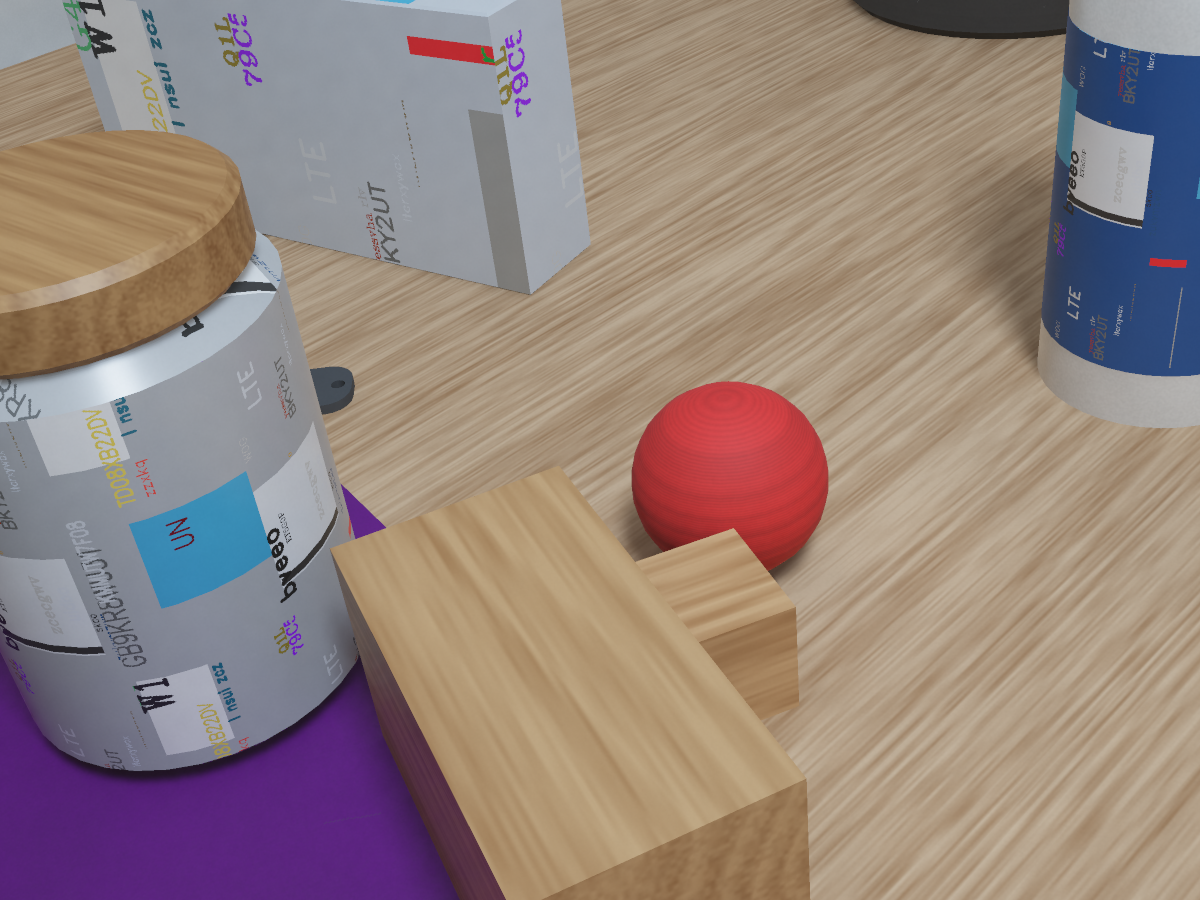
estimated depth of point (x=326, y=575): 11.0 in
camera range gap point (x=231, y=603) over point (x=603, y=726): 1.8 in
line length the ball near (x=731, y=471) to point (x=76, y=833): 5.8 in
the ball near (x=731, y=471) depth (from camera): 11.3 in
distance camera to point (x=906, y=524): 12.7 in
d(point (x=326, y=575), point (x=603, y=726)): 3.4 in
